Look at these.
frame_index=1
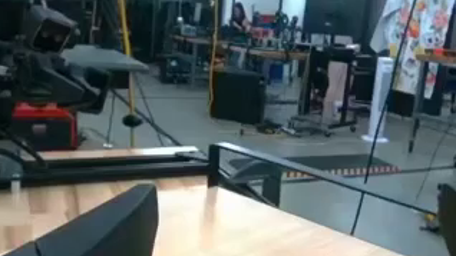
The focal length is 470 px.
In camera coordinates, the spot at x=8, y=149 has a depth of 0.81 m.
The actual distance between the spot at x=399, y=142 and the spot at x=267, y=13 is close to 2.08 m.
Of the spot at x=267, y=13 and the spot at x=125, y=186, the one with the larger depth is the spot at x=267, y=13.
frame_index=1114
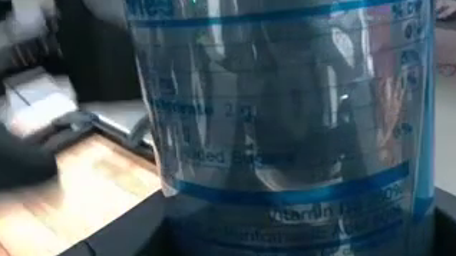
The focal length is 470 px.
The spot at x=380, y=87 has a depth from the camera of 0.07 m.
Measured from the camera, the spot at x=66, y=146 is 0.81 m away.
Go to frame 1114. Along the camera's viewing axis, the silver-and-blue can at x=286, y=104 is 0.07 m out.
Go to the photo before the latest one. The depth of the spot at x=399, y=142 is 4.51 m.
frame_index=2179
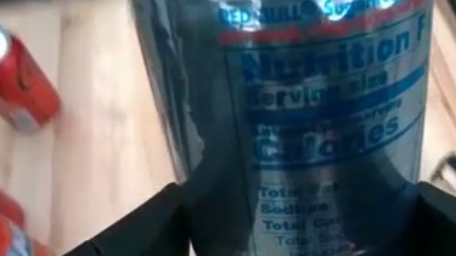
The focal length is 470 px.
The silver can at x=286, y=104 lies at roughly 0.07 m from the camera.
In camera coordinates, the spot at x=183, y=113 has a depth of 0.08 m.
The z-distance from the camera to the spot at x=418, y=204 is 0.09 m.
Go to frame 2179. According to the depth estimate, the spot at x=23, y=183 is 0.53 m from the camera.
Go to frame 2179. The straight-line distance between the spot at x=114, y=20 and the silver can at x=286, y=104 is 0.61 m.
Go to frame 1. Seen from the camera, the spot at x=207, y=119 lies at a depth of 4.86 m.
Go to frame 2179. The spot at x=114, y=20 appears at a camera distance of 0.64 m.
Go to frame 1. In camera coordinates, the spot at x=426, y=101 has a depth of 4.31 m.
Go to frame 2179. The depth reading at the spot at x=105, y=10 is 0.65 m.
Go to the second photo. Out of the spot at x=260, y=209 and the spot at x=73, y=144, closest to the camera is the spot at x=260, y=209.
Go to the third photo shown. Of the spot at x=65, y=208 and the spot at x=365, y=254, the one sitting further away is the spot at x=65, y=208.
